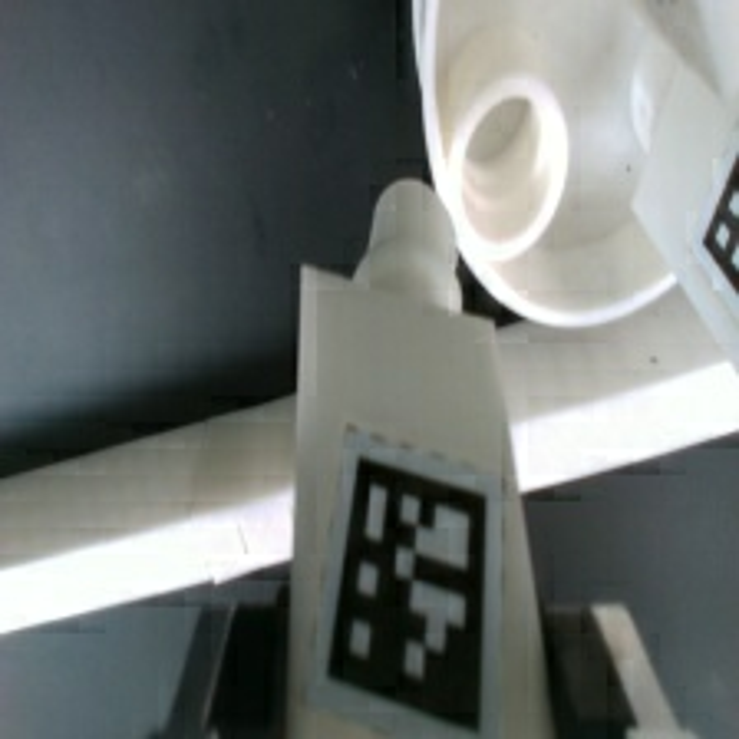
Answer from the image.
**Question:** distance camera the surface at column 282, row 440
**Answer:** That's 19.7cm.

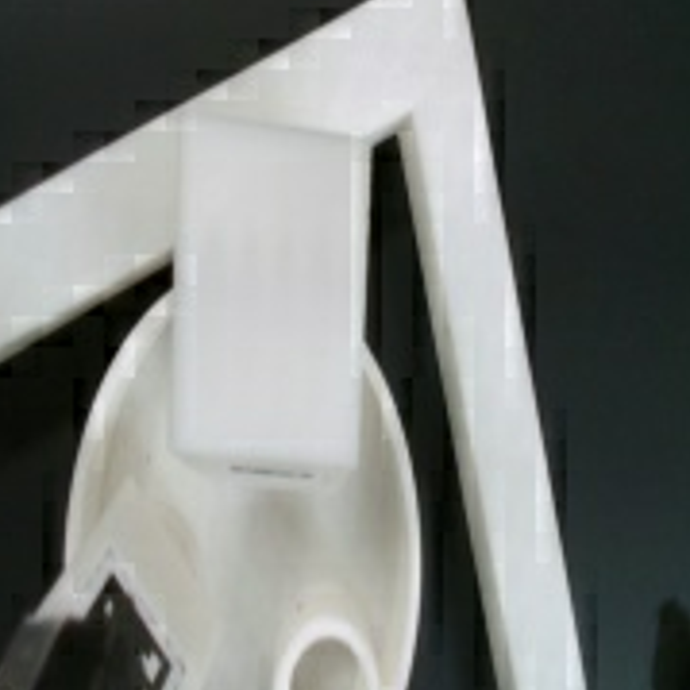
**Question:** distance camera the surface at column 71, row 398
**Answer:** That's 20.1cm.

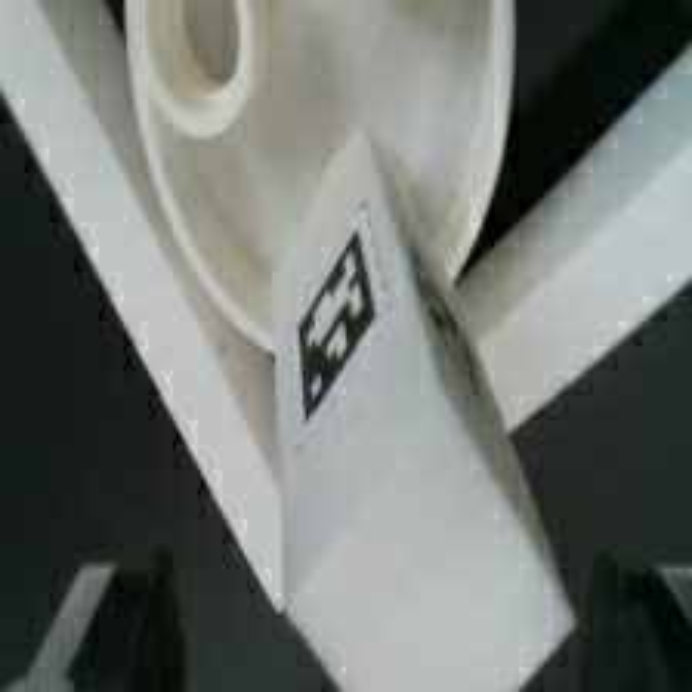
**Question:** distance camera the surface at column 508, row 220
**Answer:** That's 16.3cm.

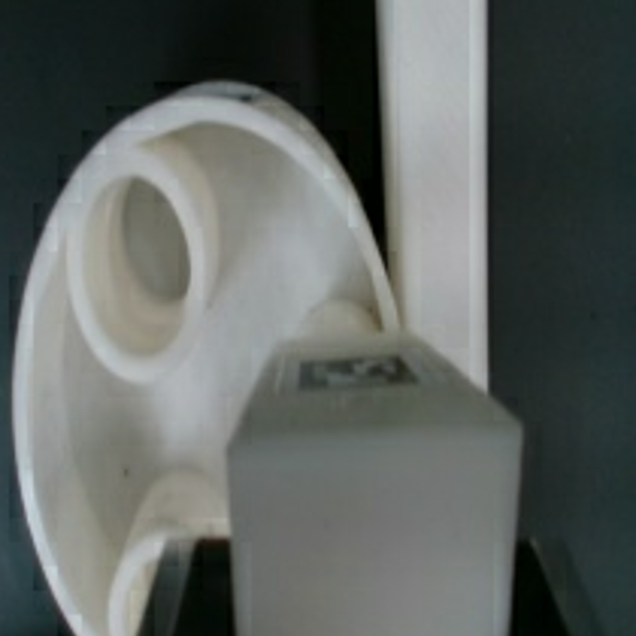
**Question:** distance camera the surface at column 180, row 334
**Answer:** That's 12.5cm.

